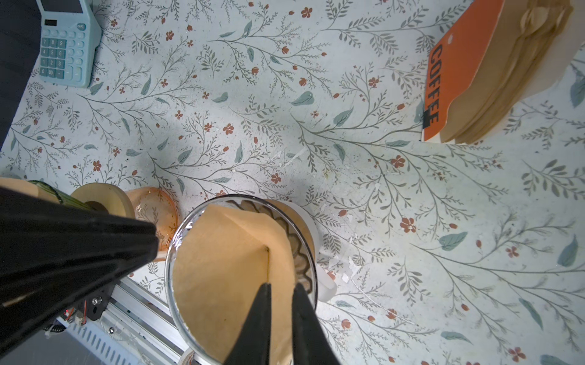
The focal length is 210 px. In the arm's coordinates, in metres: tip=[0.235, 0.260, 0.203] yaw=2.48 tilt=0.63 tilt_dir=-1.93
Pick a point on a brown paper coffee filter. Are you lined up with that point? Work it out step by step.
Brown paper coffee filter: pixel (218, 298)
Spot straight below the gripper: (294, 268)
Error right in the picture: about -0.061 m
Error up in the picture: about -0.028 m
Picture right, in the arm's axes = (cos(yaw), sin(yaw)) = (cos(2.48), sin(2.48)) = (-0.789, 0.614)
Picture up, in the arm's axes = (-sin(yaw), cos(yaw)) = (-0.614, -0.789)
Move = error right * picture right + error up * picture up = -0.061 * (-0.789, 0.614) + (-0.028) * (-0.614, -0.789) = (0.065, -0.015) m
Goal = tip + move = (0.235, 0.260) + (0.065, -0.015) = (0.300, 0.245) m
Distance to move = sqrt(0.065^2 + (-0.015)^2) = 0.067 m
Lined up (within 0.02 m)? 0.067 >= 0.02, so no
